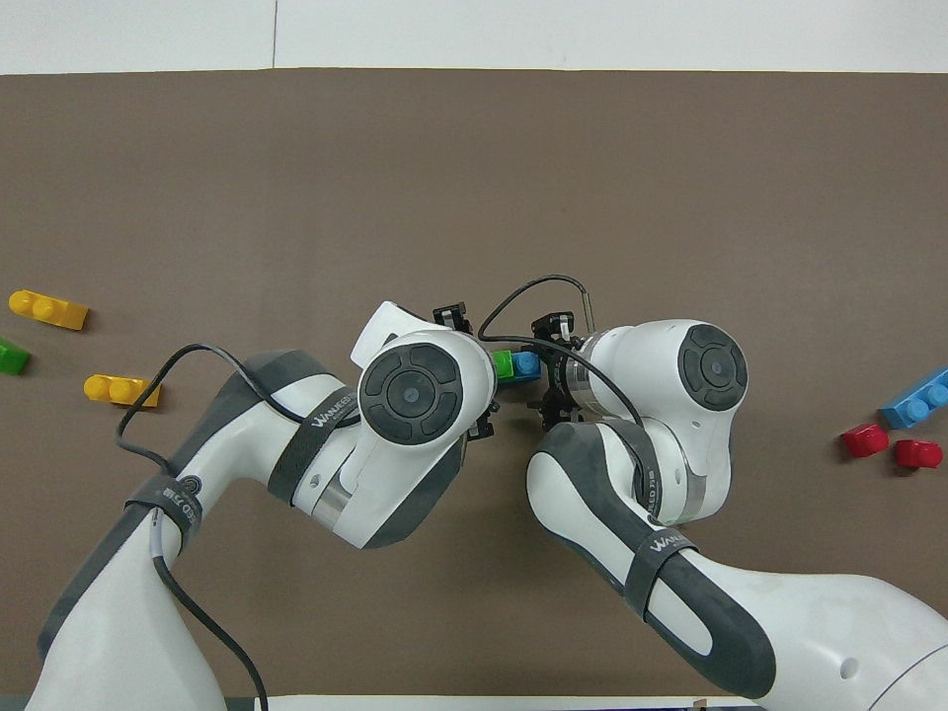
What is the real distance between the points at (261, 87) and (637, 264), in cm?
54.8
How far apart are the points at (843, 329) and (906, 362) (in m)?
0.087
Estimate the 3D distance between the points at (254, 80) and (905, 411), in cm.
92.7
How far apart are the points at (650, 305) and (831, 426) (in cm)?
27.2
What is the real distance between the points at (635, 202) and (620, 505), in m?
0.501
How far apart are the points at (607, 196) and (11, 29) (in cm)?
84.1
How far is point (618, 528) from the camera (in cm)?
47.7
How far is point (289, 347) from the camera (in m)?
0.854
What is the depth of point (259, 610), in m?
0.813
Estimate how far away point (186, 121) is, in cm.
89.1
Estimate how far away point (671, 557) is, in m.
0.445
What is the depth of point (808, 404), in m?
0.849
